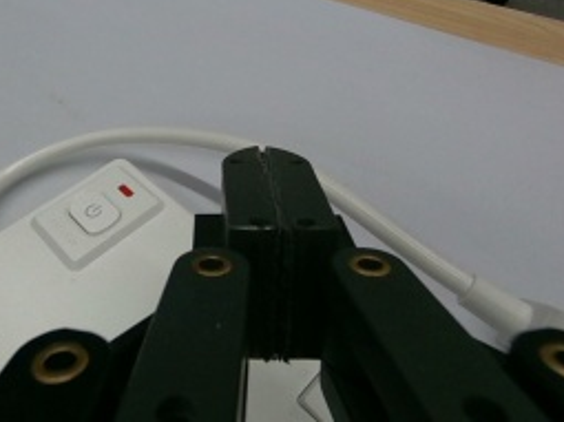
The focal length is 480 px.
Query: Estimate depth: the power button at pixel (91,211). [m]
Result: 0.164 meters
